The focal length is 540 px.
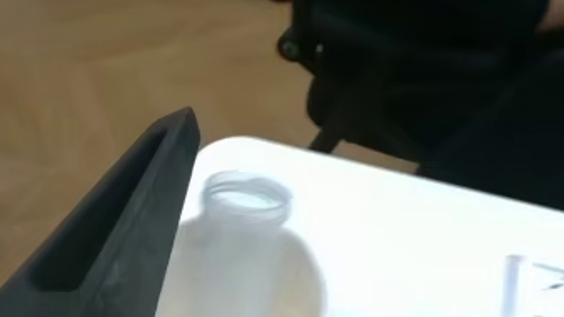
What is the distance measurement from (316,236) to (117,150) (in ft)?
3.894

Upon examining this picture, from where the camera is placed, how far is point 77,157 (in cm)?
142.0

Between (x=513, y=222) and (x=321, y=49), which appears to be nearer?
(x=513, y=222)

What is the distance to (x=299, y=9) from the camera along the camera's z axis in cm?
66.7

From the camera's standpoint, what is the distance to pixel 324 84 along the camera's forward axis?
730 millimetres

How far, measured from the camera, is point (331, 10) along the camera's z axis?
1.937 feet

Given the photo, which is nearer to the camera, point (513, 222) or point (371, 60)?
point (513, 222)

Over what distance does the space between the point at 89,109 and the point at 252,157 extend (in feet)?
4.276

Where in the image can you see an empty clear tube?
(229,276)

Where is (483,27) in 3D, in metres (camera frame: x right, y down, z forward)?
(0.198, -0.129, 0.506)

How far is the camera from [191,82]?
1606mm

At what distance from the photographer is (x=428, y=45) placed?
1.762ft

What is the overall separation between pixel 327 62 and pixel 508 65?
0.232 meters

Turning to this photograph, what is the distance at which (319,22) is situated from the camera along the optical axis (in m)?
0.600

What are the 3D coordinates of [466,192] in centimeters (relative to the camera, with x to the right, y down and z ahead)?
(11.5, 2.1, 32.3)

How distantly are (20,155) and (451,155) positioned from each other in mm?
1195

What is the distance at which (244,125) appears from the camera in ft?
4.761

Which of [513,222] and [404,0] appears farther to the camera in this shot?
[404,0]
